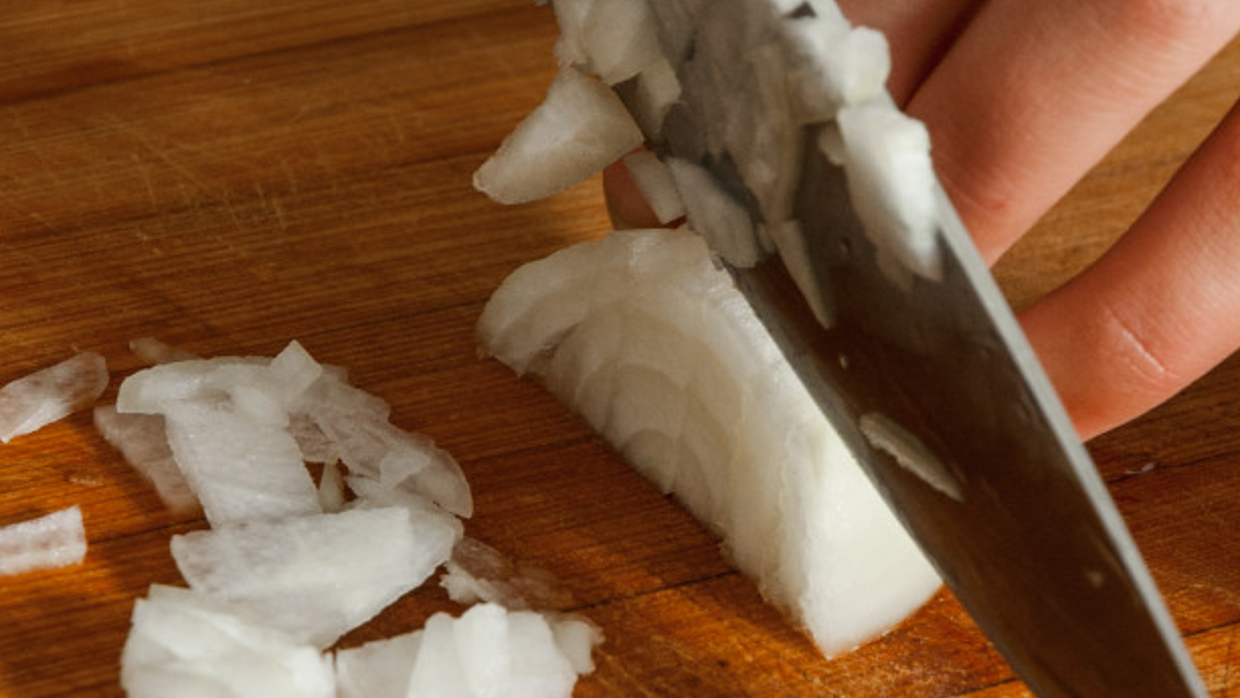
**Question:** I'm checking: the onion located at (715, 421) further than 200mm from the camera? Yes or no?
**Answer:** yes

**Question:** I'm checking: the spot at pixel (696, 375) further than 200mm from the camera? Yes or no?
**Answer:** yes

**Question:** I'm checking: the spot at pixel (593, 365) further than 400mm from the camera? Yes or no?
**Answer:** no

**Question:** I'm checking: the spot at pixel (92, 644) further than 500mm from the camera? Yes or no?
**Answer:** no

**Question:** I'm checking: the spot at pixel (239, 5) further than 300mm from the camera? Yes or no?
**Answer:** yes

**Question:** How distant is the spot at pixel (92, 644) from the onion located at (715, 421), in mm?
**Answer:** around 64mm

